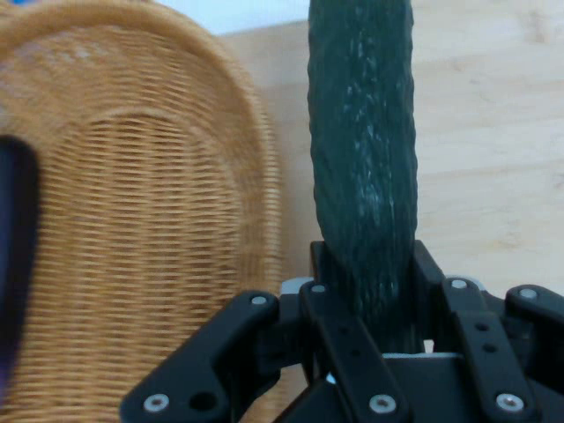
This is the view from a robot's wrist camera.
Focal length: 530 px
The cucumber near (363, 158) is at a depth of 6.8 in.
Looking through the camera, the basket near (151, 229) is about 13.6 in away.
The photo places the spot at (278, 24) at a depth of 14.2 in.
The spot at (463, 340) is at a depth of 4.5 in.
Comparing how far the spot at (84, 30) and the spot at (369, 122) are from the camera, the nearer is the spot at (369, 122).
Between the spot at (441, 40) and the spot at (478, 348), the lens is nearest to the spot at (478, 348).
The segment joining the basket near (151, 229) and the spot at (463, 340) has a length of 10.4 in.
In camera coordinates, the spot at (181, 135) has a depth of 13.9 in.
